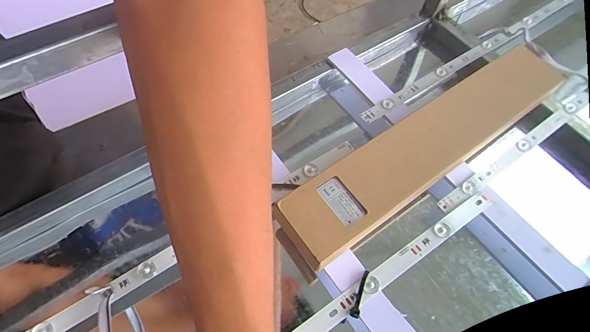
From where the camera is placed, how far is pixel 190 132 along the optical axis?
0.161m

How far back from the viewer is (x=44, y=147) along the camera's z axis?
1.069ft

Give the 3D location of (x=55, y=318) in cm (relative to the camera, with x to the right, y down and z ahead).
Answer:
(-17.3, 11.0, 24.7)

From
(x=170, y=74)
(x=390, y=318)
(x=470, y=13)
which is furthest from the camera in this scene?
(x=470, y=13)

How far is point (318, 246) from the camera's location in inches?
9.72

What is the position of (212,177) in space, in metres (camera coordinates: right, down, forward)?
(-0.039, 0.006, 0.163)

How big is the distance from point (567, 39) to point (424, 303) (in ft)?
1.461

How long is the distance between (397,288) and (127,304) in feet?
0.740

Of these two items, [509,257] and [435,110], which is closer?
[509,257]

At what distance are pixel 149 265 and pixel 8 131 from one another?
0.195 m

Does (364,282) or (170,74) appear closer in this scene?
(170,74)

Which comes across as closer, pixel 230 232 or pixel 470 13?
pixel 230 232

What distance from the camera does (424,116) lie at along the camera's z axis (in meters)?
0.323

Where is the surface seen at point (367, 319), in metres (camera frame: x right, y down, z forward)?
(0.052, 0.110, 0.247)

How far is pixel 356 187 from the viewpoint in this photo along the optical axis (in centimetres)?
27.4

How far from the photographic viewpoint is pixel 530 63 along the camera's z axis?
34.0cm

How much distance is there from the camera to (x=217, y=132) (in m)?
0.160

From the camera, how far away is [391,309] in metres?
0.250

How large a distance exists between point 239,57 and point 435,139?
0.674 feet

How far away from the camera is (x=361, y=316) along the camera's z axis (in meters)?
0.248

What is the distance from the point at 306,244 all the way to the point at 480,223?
0.160 meters

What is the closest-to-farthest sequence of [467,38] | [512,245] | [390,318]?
[390,318] → [512,245] → [467,38]

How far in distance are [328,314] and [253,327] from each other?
92 millimetres
